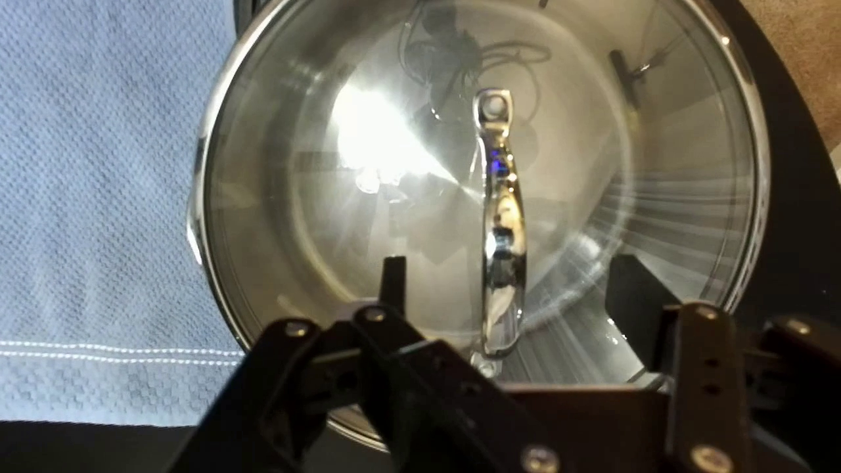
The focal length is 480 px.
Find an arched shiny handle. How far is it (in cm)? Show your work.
Location: (503, 227)
Opposite edges: (496, 89), (505, 354)
Size in the image = √((505 - 496)² + (354 - 89)²) = 265 px
Physical size ≈ 9.6 cm
Distance = focal length · physical size / size in the image = 480 · 9.6 / 265 = 17.4 cm
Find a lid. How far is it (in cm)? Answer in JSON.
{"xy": [343, 155], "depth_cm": 31.5}
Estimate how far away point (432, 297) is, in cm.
34.1
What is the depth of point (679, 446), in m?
0.072
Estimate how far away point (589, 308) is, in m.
0.327
